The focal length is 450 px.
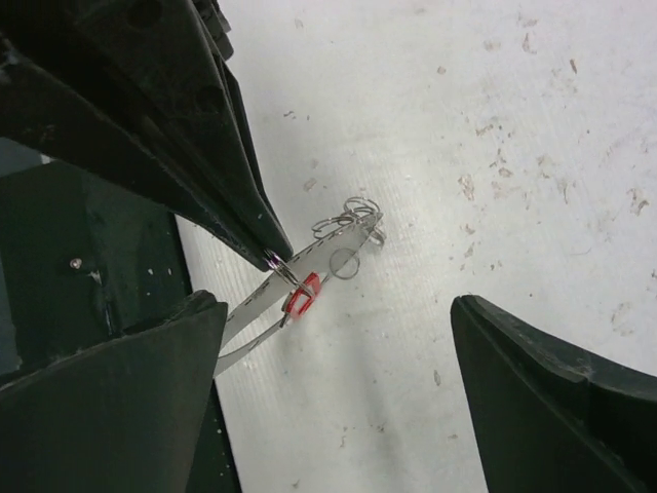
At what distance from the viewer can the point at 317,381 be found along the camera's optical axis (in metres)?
0.326

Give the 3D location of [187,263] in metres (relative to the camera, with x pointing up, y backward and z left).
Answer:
(-0.013, -0.347, 0.108)

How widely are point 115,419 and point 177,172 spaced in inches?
3.00

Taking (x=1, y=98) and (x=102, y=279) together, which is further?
(x=102, y=279)

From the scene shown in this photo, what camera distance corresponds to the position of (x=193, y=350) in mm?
124

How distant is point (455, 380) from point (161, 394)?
262mm

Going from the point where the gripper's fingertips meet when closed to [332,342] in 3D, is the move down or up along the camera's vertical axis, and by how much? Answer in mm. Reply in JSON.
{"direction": "down", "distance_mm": 53}

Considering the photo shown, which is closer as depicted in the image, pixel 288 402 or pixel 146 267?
pixel 288 402

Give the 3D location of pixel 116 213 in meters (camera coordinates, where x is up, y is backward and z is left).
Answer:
(0.026, -0.354, 0.166)

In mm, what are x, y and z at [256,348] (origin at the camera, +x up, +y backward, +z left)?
(-76, -333, 53)

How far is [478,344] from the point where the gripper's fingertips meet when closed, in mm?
49

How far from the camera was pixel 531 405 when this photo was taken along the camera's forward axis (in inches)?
3.38

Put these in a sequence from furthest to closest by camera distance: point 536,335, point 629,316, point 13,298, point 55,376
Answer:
1. point 13,298
2. point 629,316
3. point 536,335
4. point 55,376

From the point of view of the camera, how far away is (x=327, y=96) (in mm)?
364

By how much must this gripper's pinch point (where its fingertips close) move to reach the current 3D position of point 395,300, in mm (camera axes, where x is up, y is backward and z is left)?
(-22, -184, -48)

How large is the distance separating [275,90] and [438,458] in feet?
1.012

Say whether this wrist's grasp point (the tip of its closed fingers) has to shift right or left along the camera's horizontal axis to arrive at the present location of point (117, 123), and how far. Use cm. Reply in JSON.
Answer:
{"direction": "left", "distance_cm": 5.6}

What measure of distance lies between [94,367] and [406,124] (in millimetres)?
317

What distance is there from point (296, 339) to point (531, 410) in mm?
257

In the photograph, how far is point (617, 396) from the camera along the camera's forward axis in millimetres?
59

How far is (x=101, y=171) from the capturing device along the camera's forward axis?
12.3cm

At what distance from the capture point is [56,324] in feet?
1.120

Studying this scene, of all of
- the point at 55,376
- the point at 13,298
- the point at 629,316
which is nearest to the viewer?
the point at 55,376

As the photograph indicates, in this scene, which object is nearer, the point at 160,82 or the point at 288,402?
the point at 160,82

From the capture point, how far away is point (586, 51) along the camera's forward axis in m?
0.360

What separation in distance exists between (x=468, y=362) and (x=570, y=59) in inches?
13.32

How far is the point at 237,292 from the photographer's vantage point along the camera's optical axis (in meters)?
0.341
